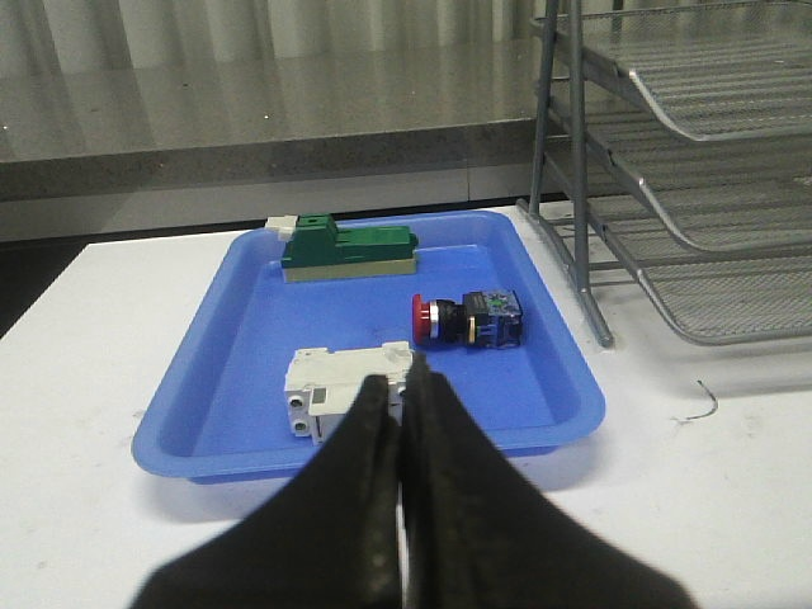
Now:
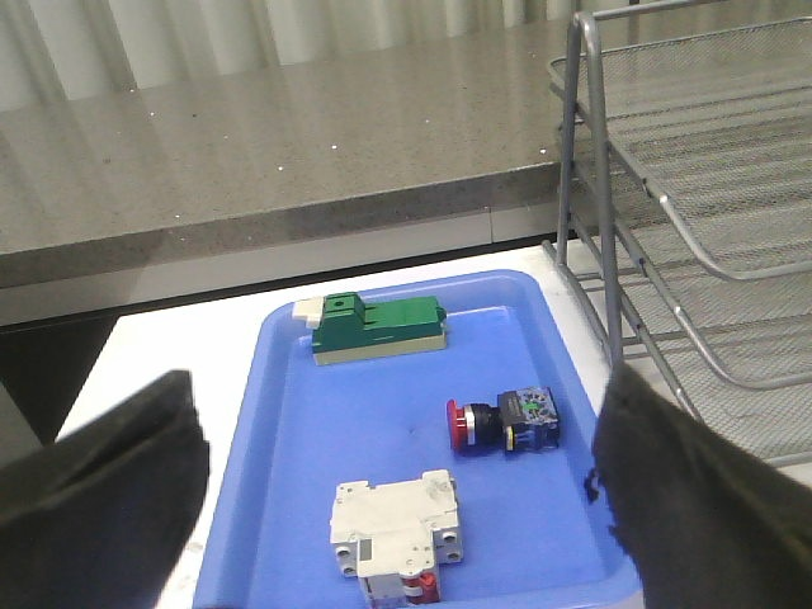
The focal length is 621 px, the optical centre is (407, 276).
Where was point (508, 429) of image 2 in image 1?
[471, 319]
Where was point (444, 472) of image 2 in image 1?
[405, 343]
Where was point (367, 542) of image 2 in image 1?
[321, 390]
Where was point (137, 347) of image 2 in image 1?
[104, 265]
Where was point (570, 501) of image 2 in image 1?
[527, 383]
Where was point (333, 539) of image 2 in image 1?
[286, 387]
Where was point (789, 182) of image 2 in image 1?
[751, 91]
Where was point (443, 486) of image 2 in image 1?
[402, 352]
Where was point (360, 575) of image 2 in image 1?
[312, 416]
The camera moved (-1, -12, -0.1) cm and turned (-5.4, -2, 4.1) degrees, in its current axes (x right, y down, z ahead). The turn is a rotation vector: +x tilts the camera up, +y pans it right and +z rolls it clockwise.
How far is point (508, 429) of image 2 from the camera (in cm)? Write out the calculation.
In image 1: (471, 319)
Lens distortion: small
With the camera's turn undone = (471, 319) rotated by (5.4, 2, -4.1) degrees = (494, 255)
Parallax in y = 255 - 429 = -174 px
Pixels from centre = 255 - 276 = -21 px
Depth = (focal length × move down - pixels from centre × move ahead) / parallax = (621 × (-12) - (-21) × (-0.1)) / (-174) = (-7452 - 2.1) / (-174) = -7454.1 / (-174) = 42.8 cm
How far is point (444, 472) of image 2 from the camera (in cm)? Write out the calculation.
In image 1: (405, 343)
Lens distortion: small
With the camera's turn undone = (405, 343) rotated by (5.4, 2, -4.1) degrees = (429, 283)
Parallax in y = 283 - 472 = -189 px
Pixels from centre = 283 - 276 = 7 px
Depth = (focal length × move down - pixels from centre × move ahead) / parallax = (621 × (-12) - 7 × (-0.1)) / (-189) = (-7452 - (-0.7)) / (-189) = -7451.3 / (-189) = 39.4 cm
